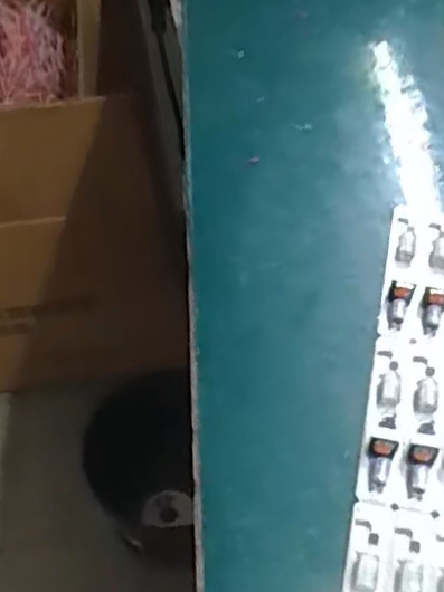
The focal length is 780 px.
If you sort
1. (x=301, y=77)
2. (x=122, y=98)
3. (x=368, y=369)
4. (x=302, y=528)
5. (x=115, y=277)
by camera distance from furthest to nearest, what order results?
(x=115, y=277)
(x=122, y=98)
(x=301, y=77)
(x=368, y=369)
(x=302, y=528)

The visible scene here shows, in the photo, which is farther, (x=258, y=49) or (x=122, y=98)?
(x=122, y=98)

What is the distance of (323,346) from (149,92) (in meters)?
0.487

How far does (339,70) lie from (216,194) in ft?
0.349

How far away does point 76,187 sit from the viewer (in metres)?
0.830

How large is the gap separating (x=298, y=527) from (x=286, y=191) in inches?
6.56

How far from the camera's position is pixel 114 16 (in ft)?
3.779

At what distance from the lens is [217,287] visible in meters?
0.353

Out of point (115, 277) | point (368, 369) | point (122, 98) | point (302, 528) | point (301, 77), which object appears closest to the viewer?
point (302, 528)

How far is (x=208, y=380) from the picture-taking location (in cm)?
32.9

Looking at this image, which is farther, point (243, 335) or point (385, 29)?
point (385, 29)

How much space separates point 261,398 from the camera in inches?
12.64

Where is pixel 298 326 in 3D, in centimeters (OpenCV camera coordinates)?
(3.3, 1.3, 33.7)

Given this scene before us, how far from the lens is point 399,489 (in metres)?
0.291

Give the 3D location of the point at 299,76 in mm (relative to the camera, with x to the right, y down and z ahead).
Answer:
(42, -118, 429)

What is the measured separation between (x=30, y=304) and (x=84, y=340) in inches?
4.45

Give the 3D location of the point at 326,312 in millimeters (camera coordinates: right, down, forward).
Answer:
(45, 7, 341)

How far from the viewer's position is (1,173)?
2.588ft

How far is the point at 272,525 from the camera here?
29.2cm

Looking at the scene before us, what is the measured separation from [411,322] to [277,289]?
5.9 cm

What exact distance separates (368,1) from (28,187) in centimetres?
45.3

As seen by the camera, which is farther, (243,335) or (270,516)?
(243,335)

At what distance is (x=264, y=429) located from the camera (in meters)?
0.313
